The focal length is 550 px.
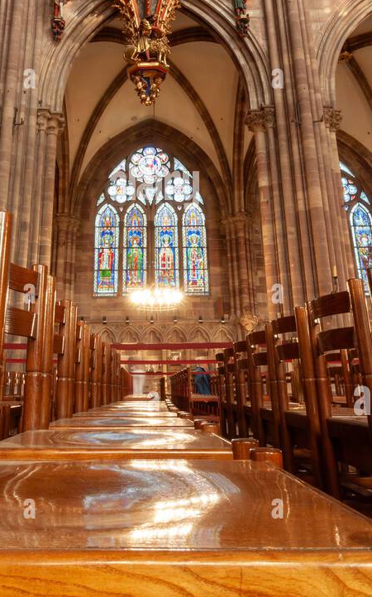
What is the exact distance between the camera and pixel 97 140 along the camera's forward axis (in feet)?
46.9

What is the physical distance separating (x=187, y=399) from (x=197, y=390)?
861mm

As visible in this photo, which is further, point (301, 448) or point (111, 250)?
point (111, 250)

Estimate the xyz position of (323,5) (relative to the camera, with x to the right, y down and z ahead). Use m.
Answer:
(2.19, -4.66, 8.26)

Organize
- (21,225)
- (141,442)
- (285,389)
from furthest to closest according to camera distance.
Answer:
1. (21,225)
2. (285,389)
3. (141,442)

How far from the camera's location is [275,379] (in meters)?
3.04

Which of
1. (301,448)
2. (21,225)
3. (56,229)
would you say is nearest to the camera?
(301,448)

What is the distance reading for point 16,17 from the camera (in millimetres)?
7596

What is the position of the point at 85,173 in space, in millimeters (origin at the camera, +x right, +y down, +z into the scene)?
(-2722, -3420, 14347)

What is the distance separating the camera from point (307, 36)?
7.94 metres

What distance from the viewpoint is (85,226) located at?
14.2 metres

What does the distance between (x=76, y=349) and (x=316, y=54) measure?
21.8ft

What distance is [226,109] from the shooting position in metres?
13.8

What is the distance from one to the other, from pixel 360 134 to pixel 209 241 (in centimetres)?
482

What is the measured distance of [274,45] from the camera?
8.06 metres

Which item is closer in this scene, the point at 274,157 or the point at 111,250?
the point at 274,157

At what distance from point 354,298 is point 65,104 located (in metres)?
12.4

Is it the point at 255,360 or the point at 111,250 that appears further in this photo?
the point at 111,250

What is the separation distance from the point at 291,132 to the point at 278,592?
789 centimetres

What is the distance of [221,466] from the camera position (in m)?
1.18

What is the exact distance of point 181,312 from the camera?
13.8 metres

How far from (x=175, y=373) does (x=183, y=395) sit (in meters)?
2.35

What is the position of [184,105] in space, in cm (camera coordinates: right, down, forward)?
(-3, -519, 1407)
